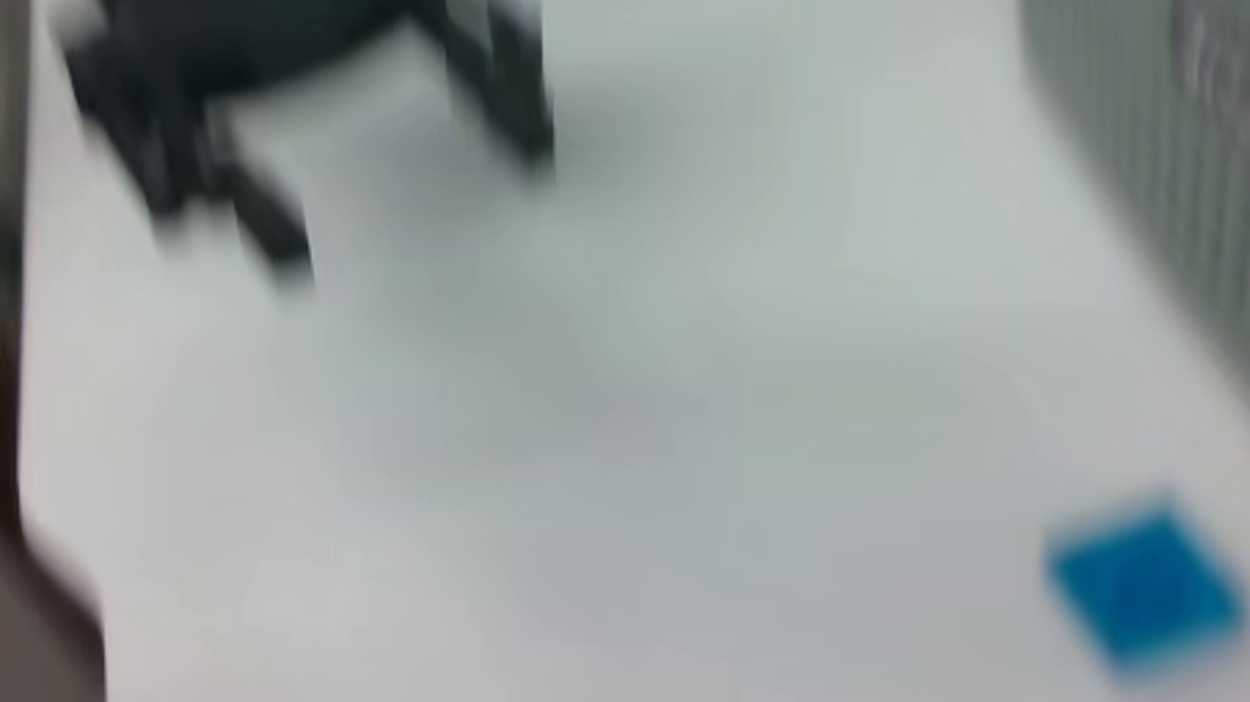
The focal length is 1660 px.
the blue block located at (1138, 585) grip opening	3.2 cm
